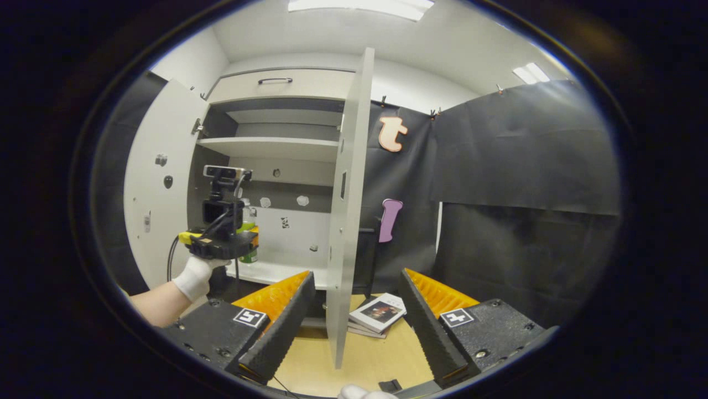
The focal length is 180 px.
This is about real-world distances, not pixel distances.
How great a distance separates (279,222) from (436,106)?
140.6cm

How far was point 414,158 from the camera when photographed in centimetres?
102.5

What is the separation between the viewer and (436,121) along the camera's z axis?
1.018 metres

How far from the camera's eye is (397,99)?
40.28 inches

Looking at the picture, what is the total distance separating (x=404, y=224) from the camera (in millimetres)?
1050

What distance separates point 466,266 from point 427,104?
129.0cm

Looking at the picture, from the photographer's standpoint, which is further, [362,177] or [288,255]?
[288,255]

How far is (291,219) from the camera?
0.676 metres

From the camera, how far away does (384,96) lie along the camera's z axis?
97.0 centimetres

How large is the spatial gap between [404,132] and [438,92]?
0.733 m

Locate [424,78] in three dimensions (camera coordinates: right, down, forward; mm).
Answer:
(621, -1264, 1105)

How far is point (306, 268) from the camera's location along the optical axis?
1.915 feet

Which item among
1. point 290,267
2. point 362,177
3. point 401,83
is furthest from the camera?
point 401,83

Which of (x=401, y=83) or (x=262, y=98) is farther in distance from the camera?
(x=401, y=83)

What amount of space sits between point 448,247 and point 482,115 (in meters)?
0.892

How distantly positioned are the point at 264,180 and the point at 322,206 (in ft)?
0.884

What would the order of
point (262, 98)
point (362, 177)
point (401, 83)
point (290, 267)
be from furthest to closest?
point (401, 83) → point (290, 267) → point (262, 98) → point (362, 177)

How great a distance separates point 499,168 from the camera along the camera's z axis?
605mm

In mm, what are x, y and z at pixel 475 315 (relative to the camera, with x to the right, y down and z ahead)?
(64, 67, 58)

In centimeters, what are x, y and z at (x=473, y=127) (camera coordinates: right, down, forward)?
(66.7, -48.2, 74.1)

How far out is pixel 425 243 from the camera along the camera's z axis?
107.8 centimetres

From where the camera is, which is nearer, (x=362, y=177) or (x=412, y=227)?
(x=362, y=177)

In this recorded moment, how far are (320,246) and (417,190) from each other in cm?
69.3
